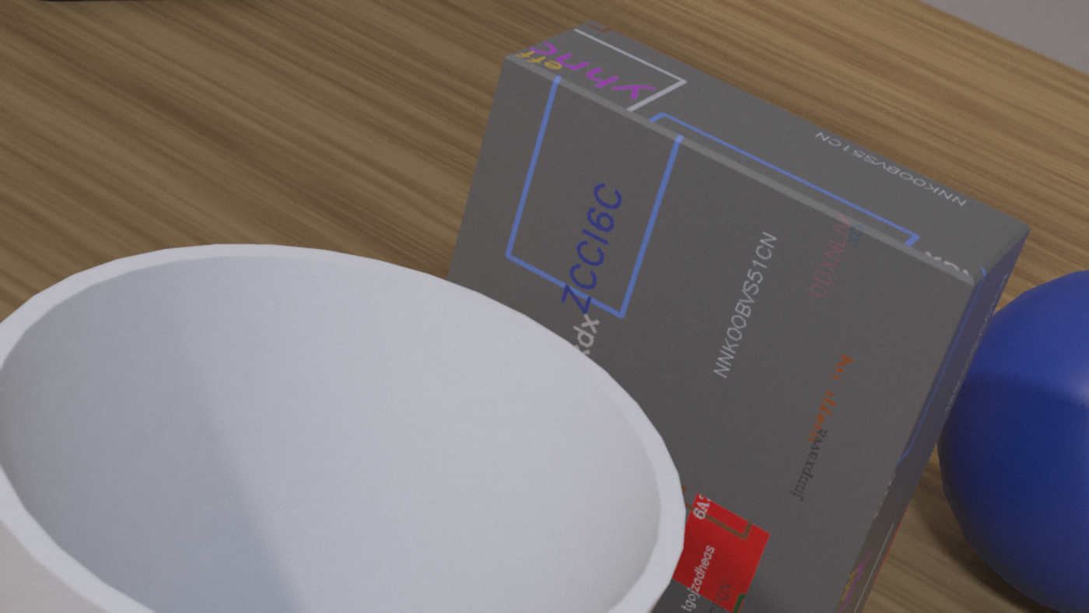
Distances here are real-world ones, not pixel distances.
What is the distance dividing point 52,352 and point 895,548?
0.624 ft

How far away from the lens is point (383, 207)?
42.3 centimetres

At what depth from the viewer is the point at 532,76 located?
27.9 centimetres

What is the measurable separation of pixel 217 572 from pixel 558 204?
76 mm

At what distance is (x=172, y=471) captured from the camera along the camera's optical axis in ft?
0.822

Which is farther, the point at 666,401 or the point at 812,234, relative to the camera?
the point at 666,401

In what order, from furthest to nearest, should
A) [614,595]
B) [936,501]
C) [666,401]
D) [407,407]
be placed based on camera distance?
1. [936,501]
2. [666,401]
3. [407,407]
4. [614,595]

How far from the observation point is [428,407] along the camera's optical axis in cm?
25.3

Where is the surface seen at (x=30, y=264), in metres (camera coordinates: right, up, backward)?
(-0.103, 0.008, -0.367)

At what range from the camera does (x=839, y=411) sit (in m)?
0.271

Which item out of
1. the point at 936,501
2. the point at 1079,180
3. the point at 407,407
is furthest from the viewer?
the point at 1079,180

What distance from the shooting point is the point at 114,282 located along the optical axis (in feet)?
0.759

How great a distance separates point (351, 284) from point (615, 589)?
0.057 m

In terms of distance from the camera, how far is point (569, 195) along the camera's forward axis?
282 millimetres

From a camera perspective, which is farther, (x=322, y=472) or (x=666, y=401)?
(x=666, y=401)

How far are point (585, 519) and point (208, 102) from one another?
0.784ft

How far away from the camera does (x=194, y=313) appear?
0.243 metres

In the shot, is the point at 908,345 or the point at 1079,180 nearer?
the point at 908,345

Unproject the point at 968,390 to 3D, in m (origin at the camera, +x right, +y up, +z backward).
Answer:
(0.078, -0.015, -0.337)

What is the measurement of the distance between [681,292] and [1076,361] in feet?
0.278

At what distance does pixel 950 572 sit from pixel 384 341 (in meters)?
0.152

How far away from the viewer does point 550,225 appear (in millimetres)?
286

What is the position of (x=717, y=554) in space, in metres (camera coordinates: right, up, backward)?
(0.027, -0.039, -0.291)
